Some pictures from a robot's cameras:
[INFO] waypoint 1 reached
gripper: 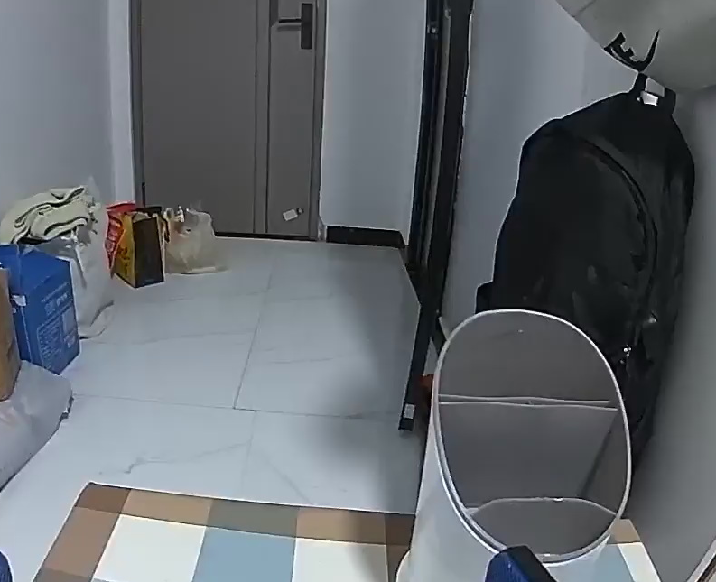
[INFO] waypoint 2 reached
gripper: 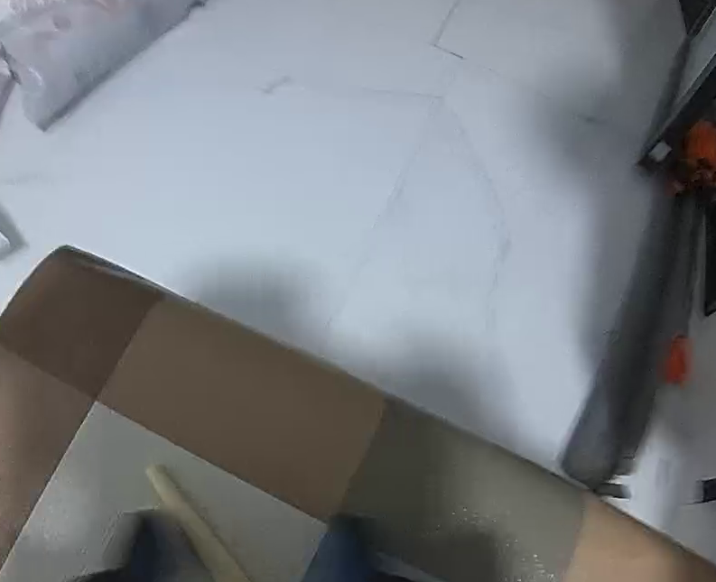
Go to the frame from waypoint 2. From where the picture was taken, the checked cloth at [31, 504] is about 0.10 m away.
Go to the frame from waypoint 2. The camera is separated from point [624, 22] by 1.06 m.
